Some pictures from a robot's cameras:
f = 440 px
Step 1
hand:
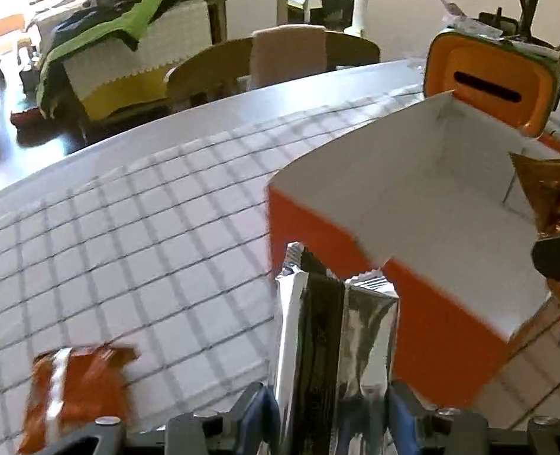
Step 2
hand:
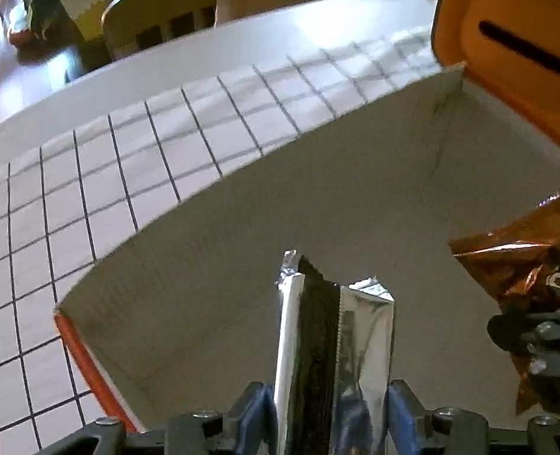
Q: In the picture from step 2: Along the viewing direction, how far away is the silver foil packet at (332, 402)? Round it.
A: 13 cm
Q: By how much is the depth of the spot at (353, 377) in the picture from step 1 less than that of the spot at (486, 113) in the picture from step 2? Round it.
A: 13 cm
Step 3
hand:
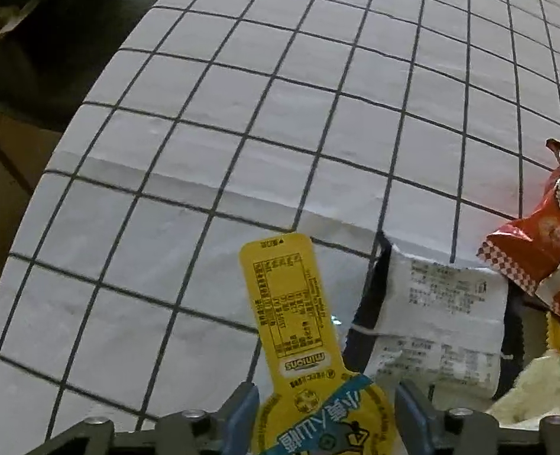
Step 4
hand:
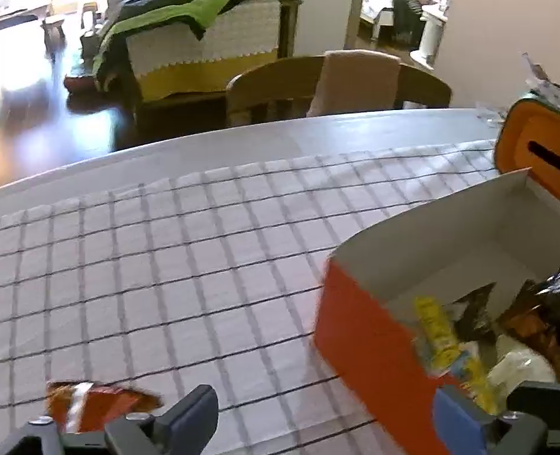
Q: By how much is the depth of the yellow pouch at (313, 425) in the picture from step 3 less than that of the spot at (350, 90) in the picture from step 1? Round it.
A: 57 cm
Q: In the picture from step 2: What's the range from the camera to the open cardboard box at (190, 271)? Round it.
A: 23 cm
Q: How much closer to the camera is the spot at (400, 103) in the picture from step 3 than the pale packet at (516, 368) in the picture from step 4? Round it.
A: 6 cm
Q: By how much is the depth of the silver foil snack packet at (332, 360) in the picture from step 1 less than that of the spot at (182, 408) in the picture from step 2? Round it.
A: 11 cm
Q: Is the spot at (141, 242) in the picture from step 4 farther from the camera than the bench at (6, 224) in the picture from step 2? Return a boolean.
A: true
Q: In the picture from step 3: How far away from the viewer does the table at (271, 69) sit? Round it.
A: 26 cm
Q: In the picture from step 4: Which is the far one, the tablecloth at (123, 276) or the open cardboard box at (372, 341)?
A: the tablecloth
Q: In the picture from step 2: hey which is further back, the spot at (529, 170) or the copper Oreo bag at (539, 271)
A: the spot at (529, 170)
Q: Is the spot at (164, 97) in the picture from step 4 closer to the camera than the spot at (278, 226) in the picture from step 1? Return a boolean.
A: false
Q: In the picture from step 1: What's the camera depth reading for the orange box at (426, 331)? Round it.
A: 27 cm
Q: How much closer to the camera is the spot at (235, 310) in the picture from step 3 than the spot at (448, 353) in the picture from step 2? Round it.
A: 7 cm
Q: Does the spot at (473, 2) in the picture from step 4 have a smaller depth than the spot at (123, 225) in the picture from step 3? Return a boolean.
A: false
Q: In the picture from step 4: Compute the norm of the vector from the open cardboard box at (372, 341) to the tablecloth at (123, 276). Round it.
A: 26 cm
